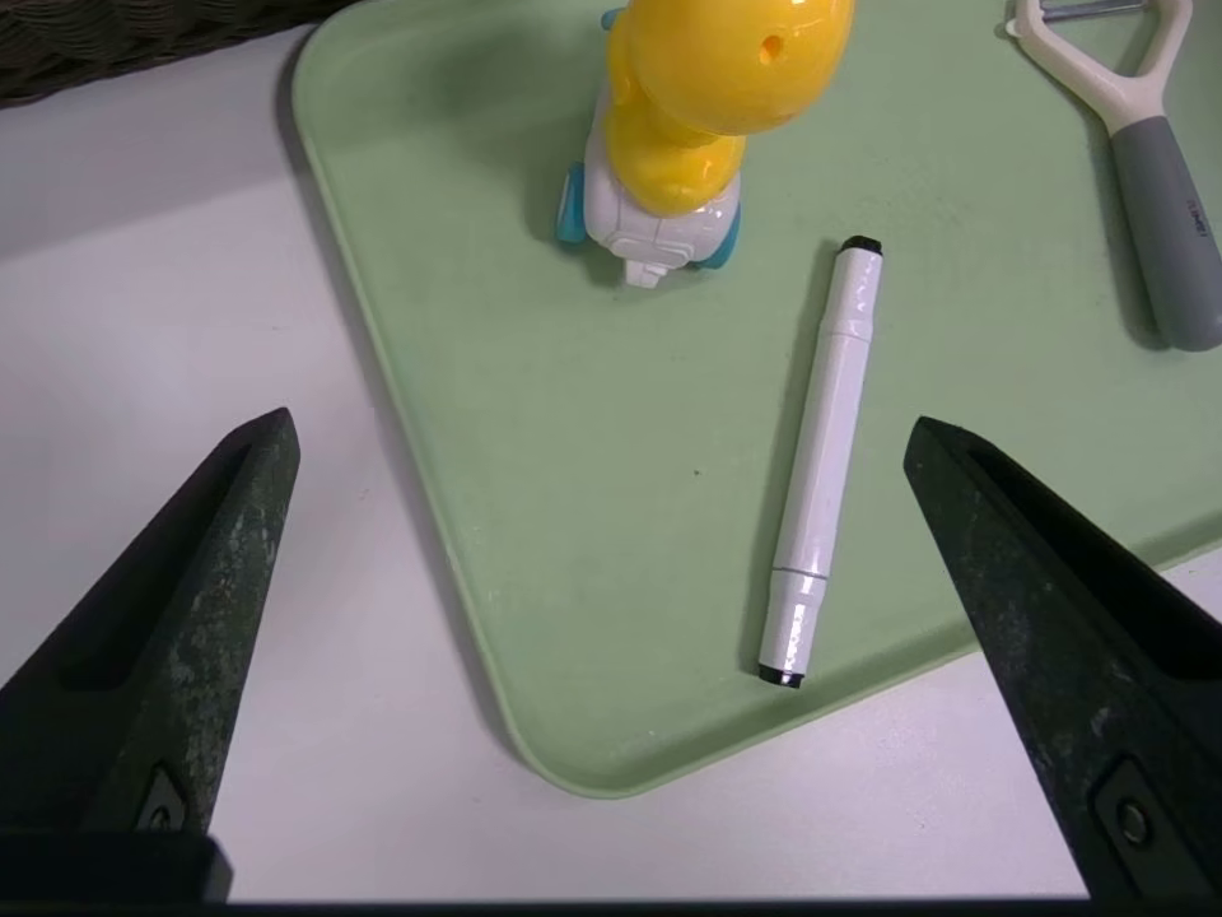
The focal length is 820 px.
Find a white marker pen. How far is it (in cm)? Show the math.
Pixel: (826, 459)
Edge pixels: (778, 683), (867, 240)
Size in pixels = √((867 − 778)² + (683 − 240)²) = 452 px
Physical size ≈ 15.2 cm
Distance = focal length × physical size ÷ size in pixels = 820 × 15.2 ÷ 452 = 27.6 cm
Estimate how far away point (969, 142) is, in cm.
30.3
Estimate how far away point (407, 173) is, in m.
0.277
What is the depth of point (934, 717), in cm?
28.2
